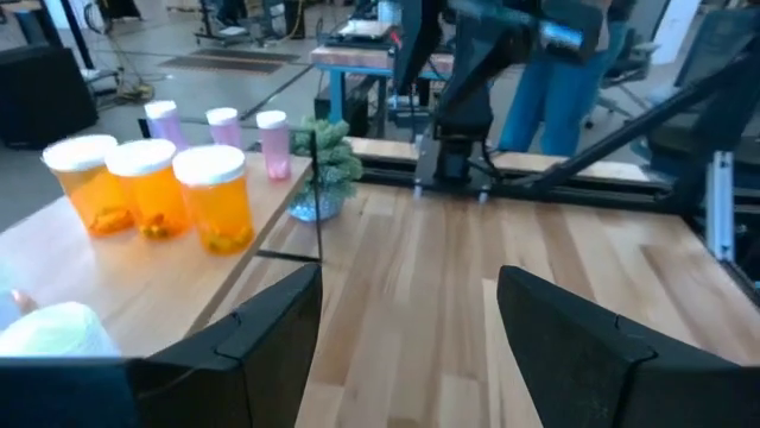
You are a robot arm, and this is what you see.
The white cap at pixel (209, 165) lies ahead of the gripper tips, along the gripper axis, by 16 centimeters.
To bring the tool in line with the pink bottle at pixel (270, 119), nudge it left.
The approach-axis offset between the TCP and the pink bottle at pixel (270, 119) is 27 centimeters.
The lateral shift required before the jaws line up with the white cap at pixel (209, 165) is 13 centimeters to the left.
